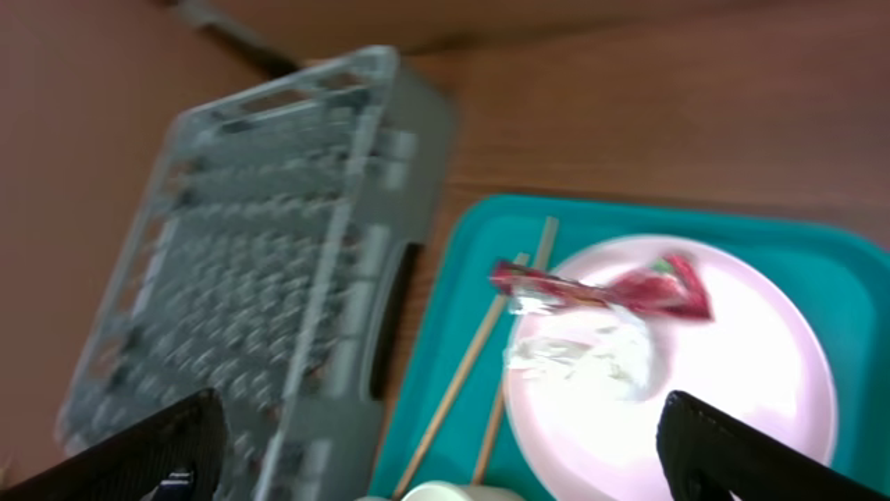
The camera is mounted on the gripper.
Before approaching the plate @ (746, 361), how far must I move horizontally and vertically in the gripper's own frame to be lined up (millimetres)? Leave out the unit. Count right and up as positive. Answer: (+172, -92)
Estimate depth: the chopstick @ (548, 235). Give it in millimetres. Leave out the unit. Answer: 364
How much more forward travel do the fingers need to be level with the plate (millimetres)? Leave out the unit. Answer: 134
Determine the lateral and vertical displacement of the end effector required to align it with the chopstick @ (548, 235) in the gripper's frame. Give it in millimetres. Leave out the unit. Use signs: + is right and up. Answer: (+85, -71)
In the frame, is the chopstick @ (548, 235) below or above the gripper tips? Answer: above
